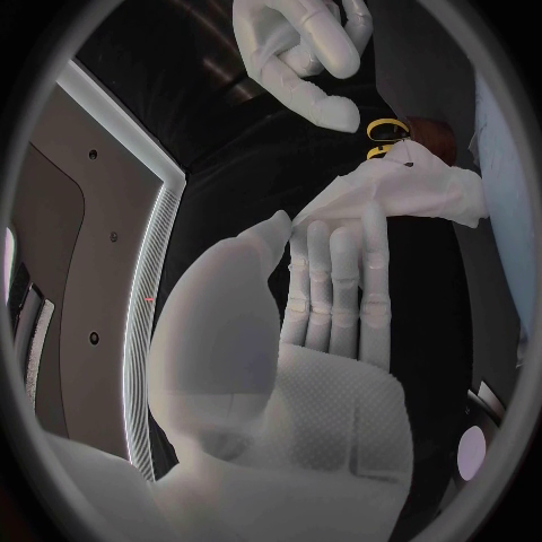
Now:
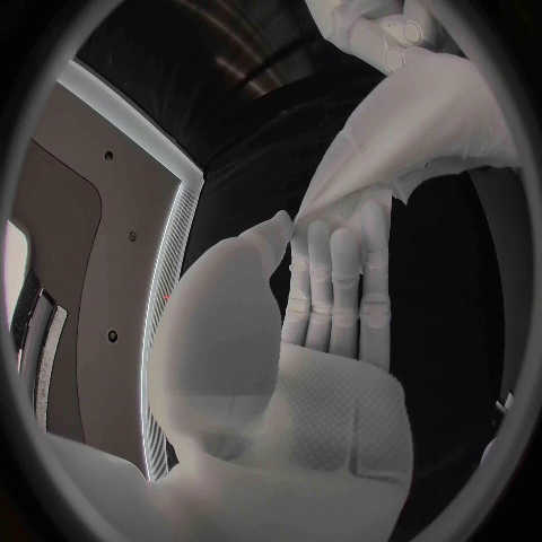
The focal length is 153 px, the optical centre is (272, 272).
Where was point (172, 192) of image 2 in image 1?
[154, 193]
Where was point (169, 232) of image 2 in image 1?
[150, 233]
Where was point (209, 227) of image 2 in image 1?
[190, 229]
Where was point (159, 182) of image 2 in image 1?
[142, 182]
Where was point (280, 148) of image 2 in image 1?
[260, 153]
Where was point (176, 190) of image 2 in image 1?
[158, 191]
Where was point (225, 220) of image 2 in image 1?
[205, 223]
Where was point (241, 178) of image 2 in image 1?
[221, 182]
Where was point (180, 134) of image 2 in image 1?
[164, 136]
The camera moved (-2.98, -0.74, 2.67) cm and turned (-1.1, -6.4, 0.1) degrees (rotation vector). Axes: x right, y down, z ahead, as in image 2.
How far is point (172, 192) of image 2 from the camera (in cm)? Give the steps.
Same point in image 1: (154, 193)
Lens distortion: too large to triangulate
Estimated depth ~ 114.6 cm
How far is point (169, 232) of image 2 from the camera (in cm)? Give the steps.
Same point in image 1: (150, 233)
Lens distortion: too large to triangulate
Estimated depth ~ 117.6 cm
